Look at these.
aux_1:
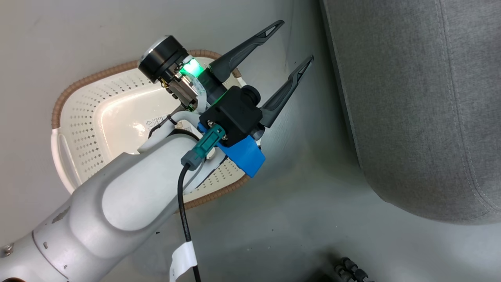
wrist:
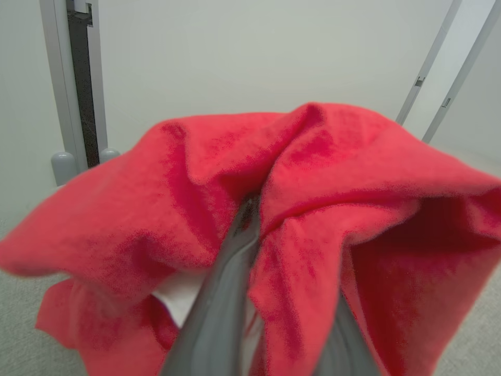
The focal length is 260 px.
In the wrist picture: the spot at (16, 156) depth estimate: 0.478 meters
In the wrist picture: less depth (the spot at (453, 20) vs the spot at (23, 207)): the spot at (23, 207)
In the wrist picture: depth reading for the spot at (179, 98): 0.569 meters
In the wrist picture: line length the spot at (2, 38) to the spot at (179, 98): 0.285 meters
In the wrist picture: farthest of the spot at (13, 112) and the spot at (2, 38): the spot at (13, 112)
